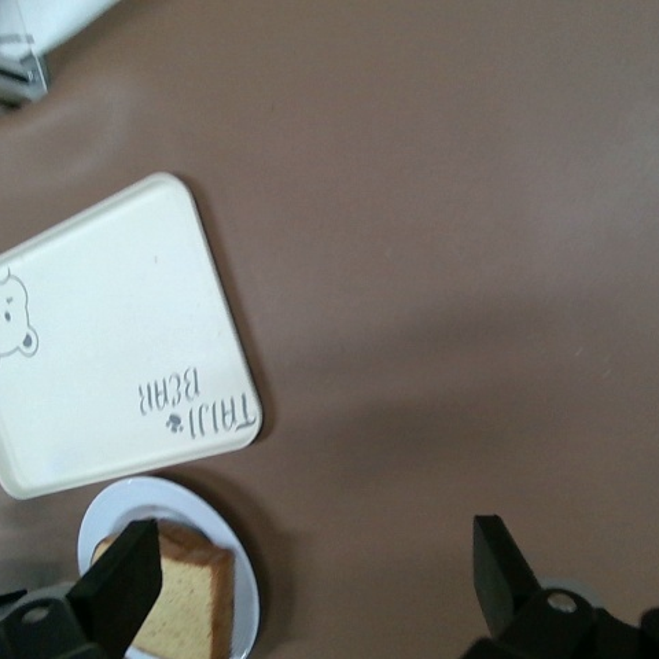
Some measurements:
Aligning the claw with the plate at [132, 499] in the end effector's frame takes 0.21 m left and 0.15 m down.
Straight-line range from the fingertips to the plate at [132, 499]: 0.44 m.
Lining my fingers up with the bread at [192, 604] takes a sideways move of 0.13 m left.
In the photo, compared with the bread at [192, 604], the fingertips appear higher.
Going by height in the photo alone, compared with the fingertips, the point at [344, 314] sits higher.
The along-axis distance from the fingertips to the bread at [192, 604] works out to 0.28 m.
